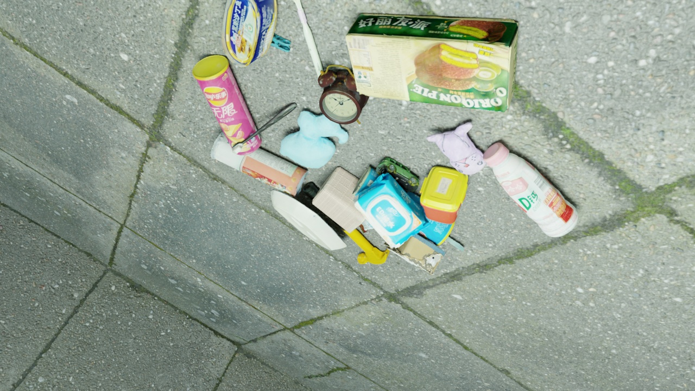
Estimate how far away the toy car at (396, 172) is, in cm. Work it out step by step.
Edge pixels: (379, 162), (419, 185)
Real span across the line of sight ≈ 9.1 cm
Span in the image = √((419 - 379)² + (185 - 162)²) = 46 px
Focal length ≈ 500 px
Depth = focal length × real span / span in the image = 500 × 9.1 / 46 = 98.9 cm
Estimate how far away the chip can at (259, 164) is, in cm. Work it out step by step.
Edge pixels: (214, 141), (302, 183)
Real span across the line of sight ≈ 22.4 cm
Span in the image = √((302 - 214)² + (183 - 141)²) = 98 px
Depth = focal length × real span / span in the image = 500 × 22.4 / 98 = 114.3 cm
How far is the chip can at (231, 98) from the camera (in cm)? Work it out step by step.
Edge pixels: (206, 56), (247, 153)
Real span across the line of sight ≈ 21.6 cm
Span in the image = √((247 - 206)² + (153 - 56)²) = 105 px
Depth = focal length × real span / span in the image = 500 × 21.6 / 105 = 102.9 cm
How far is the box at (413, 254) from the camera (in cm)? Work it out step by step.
Edge pixels: (389, 248), (433, 273)
Real span across the line of sight ≈ 11.1 cm
Span in the image = √((433 - 389)² + (273 - 248)²) = 51 px
Depth = focal length × real span / span in the image = 500 × 11.1 / 51 = 108.8 cm
